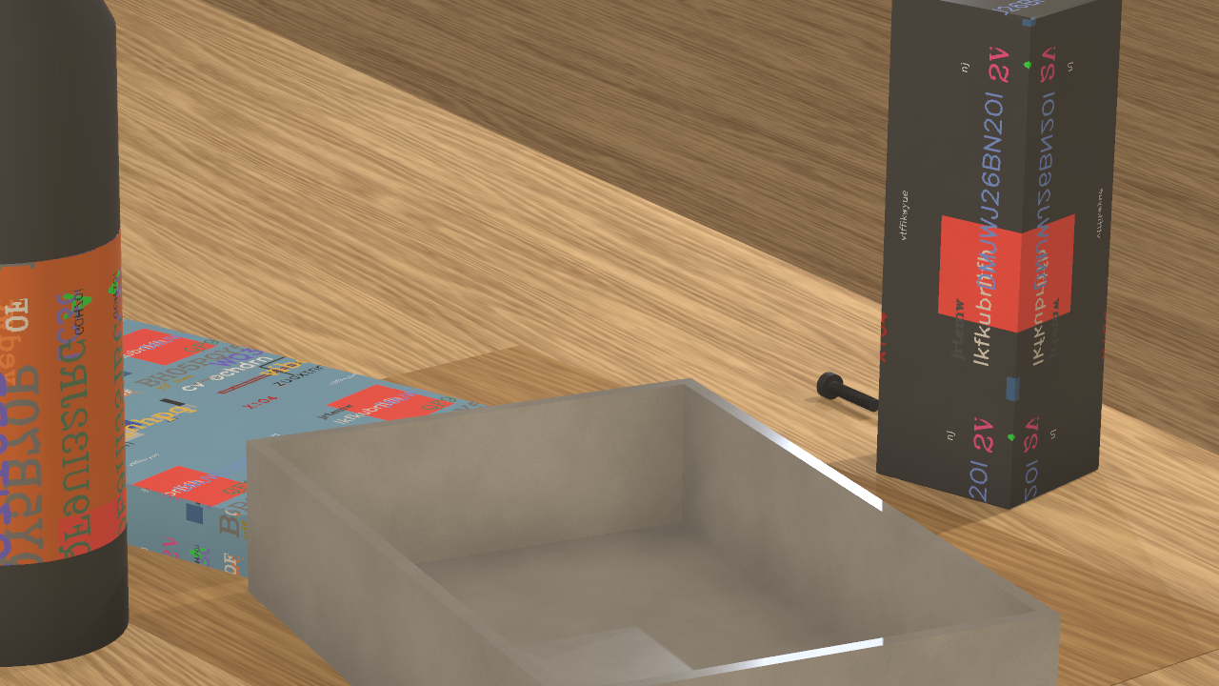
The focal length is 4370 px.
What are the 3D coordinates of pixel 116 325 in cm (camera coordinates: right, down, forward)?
(-18.1, -0.6, 160.8)

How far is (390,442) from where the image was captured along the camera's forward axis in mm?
1690

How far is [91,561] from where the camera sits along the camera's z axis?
5.303ft

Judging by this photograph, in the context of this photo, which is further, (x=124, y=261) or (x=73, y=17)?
(x=124, y=261)

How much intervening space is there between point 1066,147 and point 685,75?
10.269 ft

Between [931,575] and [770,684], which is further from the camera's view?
[931,575]

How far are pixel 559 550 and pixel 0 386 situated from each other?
0.847 feet

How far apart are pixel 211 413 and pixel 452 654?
13.10 inches

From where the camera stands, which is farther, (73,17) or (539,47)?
(539,47)

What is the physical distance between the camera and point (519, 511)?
1.72 m

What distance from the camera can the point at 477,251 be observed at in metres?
2.13

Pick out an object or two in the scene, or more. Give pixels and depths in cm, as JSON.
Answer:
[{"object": "bolt", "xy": [837, 388], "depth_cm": 191.2}]

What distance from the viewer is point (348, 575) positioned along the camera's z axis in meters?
1.59

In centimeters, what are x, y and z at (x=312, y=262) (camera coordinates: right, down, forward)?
(-14.3, -3.9, 210.7)

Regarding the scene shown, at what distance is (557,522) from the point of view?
173.4cm

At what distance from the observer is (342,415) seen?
5.942 feet

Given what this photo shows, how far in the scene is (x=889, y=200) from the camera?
1790mm

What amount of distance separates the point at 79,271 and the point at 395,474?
176 millimetres
